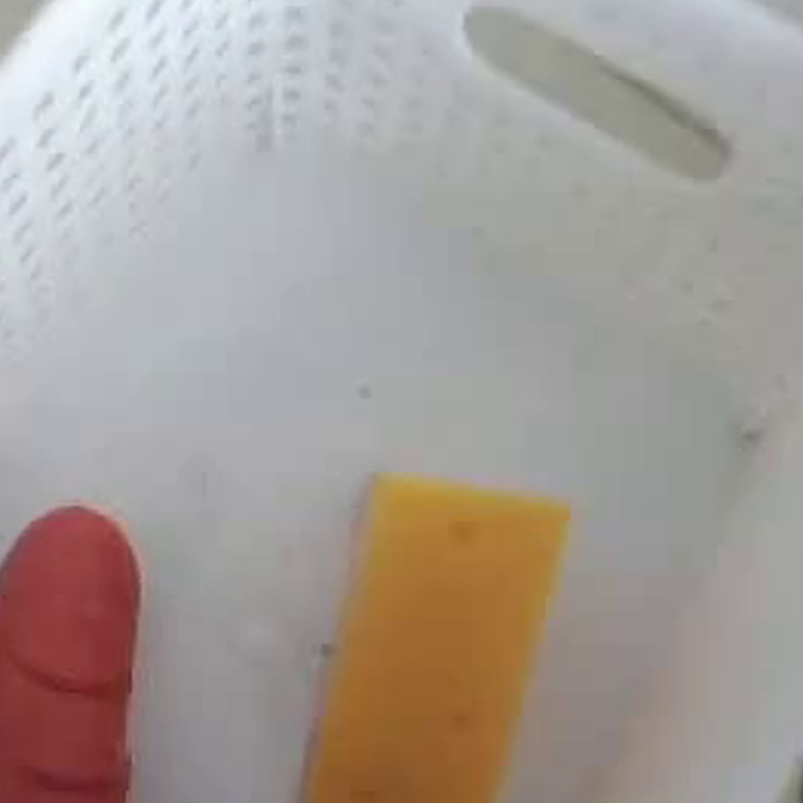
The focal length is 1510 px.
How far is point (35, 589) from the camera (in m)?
0.26
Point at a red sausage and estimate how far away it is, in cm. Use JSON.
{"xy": [53, 715], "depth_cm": 24.6}
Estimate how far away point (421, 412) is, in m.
0.30
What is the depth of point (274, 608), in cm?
28.2
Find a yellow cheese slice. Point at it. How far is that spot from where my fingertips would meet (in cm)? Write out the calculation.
Where the fingertips would meet: at (338, 786), depth: about 12.0 cm
Yellow cheese slice: at (433, 669), depth: about 25.1 cm
Forward = object depth - fingertip depth = 25.1 - 12.0 = 13.1 cm
Right of the fingertips: about 1.8 cm
Down from the fingertips: about 1.7 cm
Straight-line distance = sqrt(forward^2 + right^2 + down^2) = sqrt(13.1^2 + 1.8^2 + 1.7^2) = 13.3 cm
